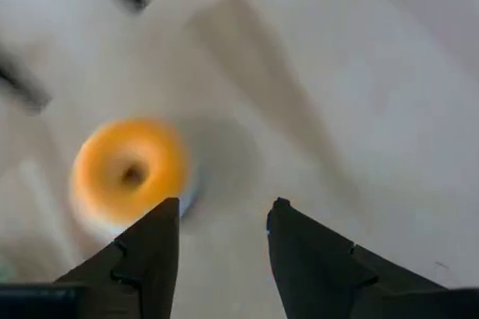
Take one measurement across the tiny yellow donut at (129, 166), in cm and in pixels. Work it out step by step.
Physical size: about 4.8 cm
Edge pixels: (73, 202), (179, 137)
Size in the image = sqrt((179 - 73)^2 + (202 - 137)^2) = 124 px
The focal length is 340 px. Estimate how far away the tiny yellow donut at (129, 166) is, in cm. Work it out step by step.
Distance = focal length * physical size / size in the image = 340 * 4.8 / 124 = 13.2 cm
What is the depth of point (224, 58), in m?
0.153
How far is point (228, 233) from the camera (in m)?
0.134
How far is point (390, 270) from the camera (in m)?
0.064
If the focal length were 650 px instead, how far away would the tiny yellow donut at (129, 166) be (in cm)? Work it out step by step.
Distance = focal length * physical size / size in the image = 650 * 4.8 / 124 = 25.2 cm
